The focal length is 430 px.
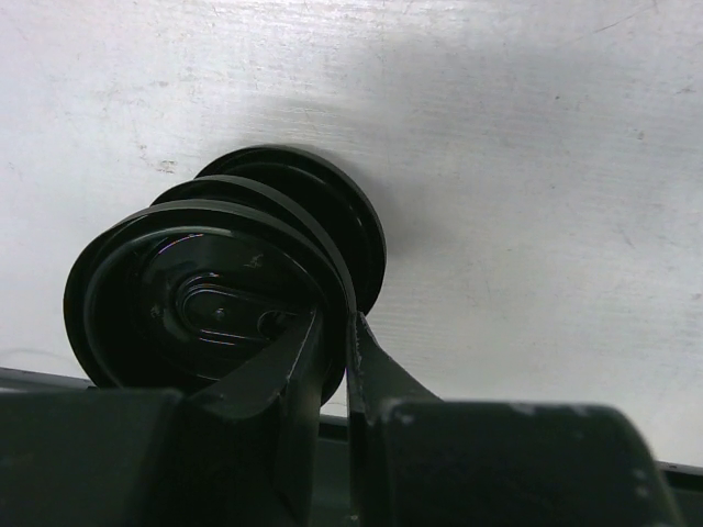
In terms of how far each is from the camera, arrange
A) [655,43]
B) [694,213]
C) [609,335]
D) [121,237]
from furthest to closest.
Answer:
[609,335]
[694,213]
[655,43]
[121,237]

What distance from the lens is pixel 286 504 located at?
0.08 metres

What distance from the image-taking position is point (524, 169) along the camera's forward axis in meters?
0.18

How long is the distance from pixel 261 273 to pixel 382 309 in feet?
0.28

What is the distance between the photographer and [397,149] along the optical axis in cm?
17.8

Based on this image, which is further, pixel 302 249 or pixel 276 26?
pixel 276 26

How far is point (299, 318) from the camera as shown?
132 mm

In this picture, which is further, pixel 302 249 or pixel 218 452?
pixel 302 249

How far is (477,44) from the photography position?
0.16 meters

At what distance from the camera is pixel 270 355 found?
0.328 ft

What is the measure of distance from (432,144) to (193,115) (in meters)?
0.10

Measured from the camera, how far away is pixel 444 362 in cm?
22.6

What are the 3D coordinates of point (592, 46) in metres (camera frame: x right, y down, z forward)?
(0.088, -0.080, 0.154)

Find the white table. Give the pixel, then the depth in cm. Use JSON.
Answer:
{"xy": [527, 165], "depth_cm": 17.6}

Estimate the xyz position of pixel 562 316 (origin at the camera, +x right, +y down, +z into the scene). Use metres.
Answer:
(0.103, 0.023, 0.207)

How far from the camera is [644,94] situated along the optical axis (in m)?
0.16

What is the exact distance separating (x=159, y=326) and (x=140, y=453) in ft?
0.44

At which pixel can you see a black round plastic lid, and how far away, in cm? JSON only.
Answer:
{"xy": [209, 306], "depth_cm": 15.0}
